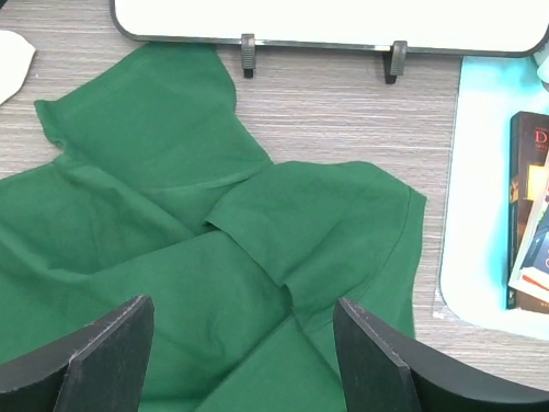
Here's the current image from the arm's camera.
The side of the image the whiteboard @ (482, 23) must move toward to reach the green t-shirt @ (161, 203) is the left.
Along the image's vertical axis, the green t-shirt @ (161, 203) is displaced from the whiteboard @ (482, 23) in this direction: down.
